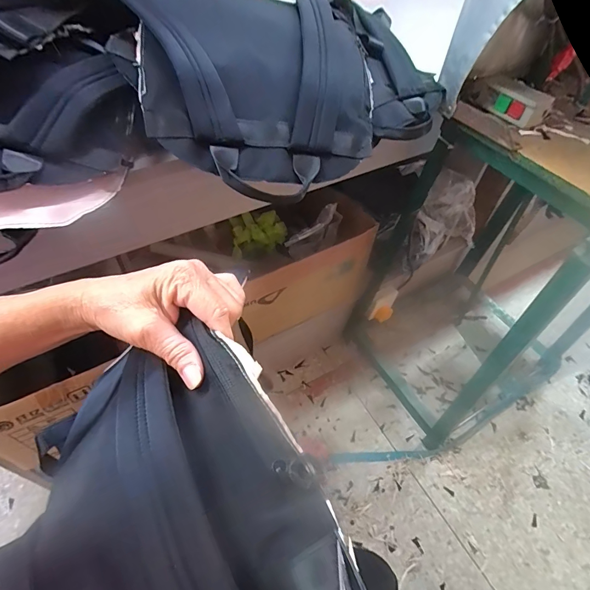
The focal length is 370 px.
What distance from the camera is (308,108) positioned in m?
0.43

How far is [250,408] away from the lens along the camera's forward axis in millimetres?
226

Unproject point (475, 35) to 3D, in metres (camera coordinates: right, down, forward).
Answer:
(0.239, -0.344, 0.491)

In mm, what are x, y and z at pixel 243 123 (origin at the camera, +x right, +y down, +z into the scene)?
(-60, -197, 427)

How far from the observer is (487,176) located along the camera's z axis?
104.8 cm

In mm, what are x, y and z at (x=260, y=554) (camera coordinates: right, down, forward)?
(-18, 137, 196)

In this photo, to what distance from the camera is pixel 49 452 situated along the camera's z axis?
0.41 meters

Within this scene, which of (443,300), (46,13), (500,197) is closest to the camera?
(46,13)

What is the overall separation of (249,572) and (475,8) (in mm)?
645

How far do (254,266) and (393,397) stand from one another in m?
0.57

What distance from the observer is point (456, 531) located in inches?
35.56

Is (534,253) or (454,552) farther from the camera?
(534,253)

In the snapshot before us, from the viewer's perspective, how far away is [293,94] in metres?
0.44

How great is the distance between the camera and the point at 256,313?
2.690 ft

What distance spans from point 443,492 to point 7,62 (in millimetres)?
1150

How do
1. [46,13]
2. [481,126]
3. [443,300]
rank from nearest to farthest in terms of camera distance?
[46,13], [481,126], [443,300]

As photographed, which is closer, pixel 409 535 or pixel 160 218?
pixel 160 218

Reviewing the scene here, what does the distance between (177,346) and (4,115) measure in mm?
321

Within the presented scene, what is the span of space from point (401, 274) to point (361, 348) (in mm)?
285

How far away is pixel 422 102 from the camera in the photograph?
1.708 feet

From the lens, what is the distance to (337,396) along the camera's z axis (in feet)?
3.66

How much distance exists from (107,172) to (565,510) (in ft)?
4.10
